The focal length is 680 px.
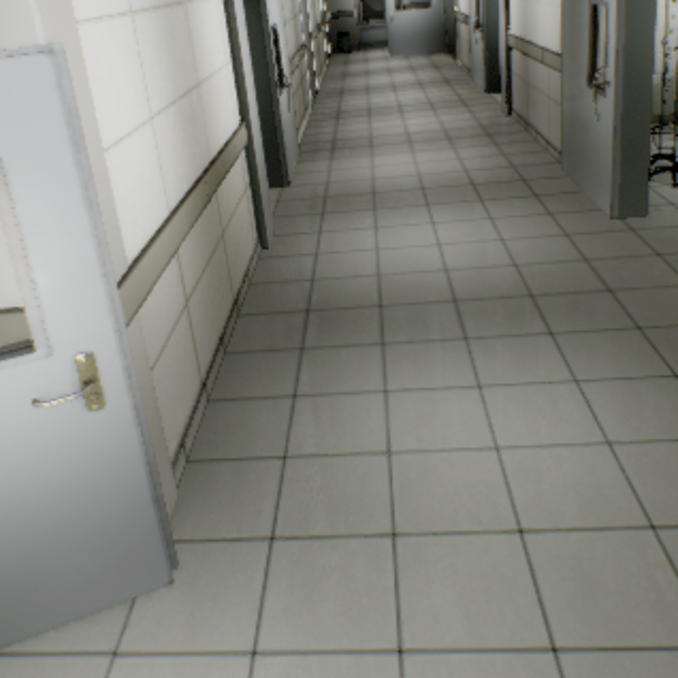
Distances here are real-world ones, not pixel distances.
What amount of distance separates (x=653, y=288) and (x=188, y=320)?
3.00m

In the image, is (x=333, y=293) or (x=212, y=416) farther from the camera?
(x=333, y=293)

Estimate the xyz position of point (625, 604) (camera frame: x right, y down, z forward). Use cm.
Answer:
(98, 87, 265)

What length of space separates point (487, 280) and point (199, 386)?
2.22m

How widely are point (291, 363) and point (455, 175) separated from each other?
3794mm

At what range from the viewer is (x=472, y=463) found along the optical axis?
331 cm

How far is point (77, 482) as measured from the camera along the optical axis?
248 cm

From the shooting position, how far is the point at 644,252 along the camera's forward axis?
506cm

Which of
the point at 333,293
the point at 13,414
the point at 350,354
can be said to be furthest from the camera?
the point at 333,293

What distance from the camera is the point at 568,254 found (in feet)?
16.9

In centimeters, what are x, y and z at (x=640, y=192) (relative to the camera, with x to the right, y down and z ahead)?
(243, -122, 553)

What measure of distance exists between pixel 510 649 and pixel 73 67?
8.09 feet

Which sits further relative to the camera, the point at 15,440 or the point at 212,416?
the point at 212,416

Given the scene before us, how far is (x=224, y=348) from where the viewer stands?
4.35 metres

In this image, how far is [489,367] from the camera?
13.0 ft

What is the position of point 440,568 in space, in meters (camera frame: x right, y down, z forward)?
(0.37, 0.83, 2.84)

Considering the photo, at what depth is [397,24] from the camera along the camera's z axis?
51.7 ft

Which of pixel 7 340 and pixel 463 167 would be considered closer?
pixel 7 340

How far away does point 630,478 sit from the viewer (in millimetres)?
3153

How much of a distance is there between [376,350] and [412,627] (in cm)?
184

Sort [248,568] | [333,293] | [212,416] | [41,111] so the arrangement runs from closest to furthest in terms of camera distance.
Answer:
[41,111] → [248,568] → [212,416] → [333,293]

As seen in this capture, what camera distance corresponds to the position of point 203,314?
13.0 feet

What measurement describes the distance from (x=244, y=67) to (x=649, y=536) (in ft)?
13.4
